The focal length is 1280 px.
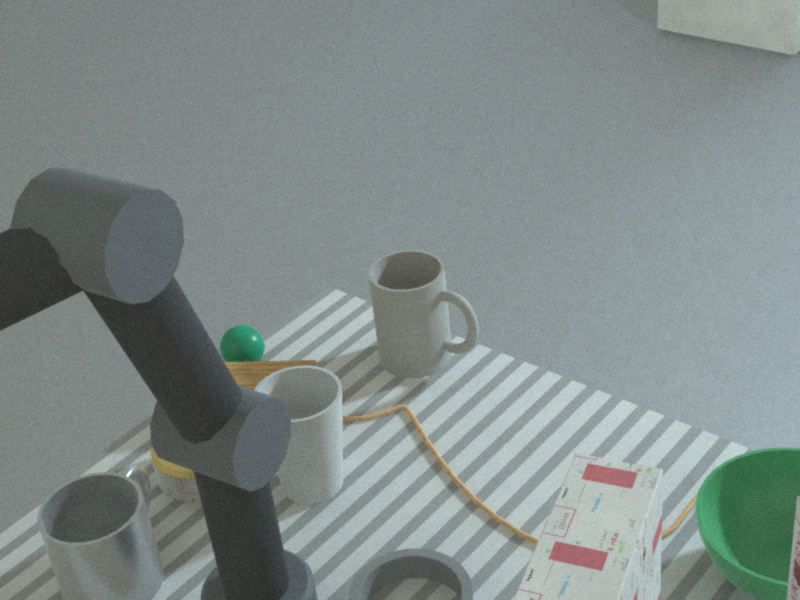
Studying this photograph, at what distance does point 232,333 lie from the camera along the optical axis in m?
1.209

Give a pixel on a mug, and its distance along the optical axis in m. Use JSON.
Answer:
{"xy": [415, 314], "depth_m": 1.153}

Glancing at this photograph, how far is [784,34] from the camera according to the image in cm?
333.5

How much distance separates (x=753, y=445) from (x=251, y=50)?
7.010 ft

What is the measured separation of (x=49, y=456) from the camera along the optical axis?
2279mm

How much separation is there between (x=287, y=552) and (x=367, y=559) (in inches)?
2.76

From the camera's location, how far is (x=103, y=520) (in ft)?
3.356

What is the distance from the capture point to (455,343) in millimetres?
1184

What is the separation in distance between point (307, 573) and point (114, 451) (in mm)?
278

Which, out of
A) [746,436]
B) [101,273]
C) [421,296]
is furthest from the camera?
[746,436]

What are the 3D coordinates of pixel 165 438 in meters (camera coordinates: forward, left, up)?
(0.849, 0.155, -0.092)

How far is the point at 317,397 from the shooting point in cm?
107.0

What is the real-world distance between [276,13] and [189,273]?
147.2 centimetres

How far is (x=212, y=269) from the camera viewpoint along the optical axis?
275.0 cm

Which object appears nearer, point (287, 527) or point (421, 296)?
point (287, 527)

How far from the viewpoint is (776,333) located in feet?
7.782

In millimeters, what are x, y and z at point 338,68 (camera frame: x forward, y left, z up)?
(3567, 171, 644)

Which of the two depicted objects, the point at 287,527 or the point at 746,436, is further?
the point at 746,436
